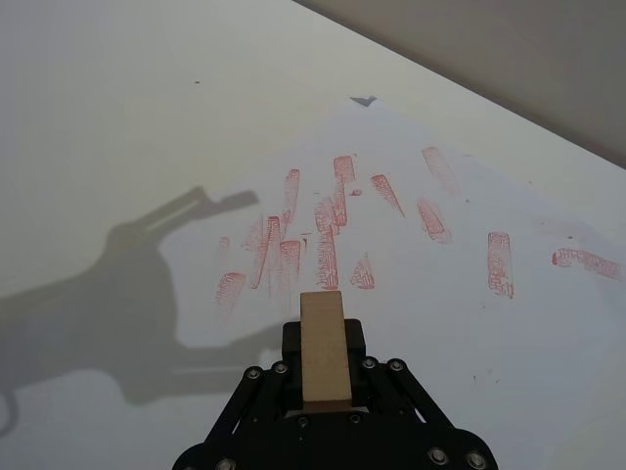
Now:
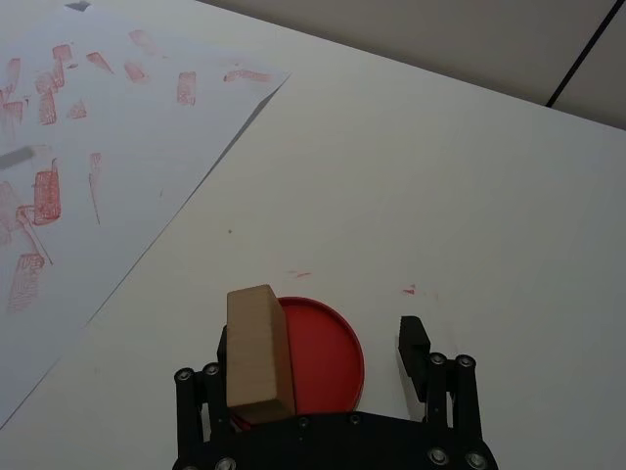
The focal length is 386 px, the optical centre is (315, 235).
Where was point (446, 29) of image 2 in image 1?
out of view
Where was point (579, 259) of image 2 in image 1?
out of view
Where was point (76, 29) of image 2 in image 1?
[362, 134]
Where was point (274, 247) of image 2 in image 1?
out of view
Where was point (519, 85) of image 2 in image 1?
out of view
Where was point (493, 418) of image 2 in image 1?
out of view
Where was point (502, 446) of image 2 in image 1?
out of view
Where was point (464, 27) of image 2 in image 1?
out of view
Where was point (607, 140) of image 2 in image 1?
out of view
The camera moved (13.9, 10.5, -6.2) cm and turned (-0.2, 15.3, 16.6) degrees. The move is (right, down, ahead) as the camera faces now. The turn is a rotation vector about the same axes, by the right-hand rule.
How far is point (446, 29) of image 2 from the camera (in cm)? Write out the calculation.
Same point in image 1: out of view, so can't triangulate
Depth ≈ 32.8 cm
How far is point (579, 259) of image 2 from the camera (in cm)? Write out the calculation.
Same point in image 1: out of view, so can't triangulate
Depth ≈ 23.7 cm
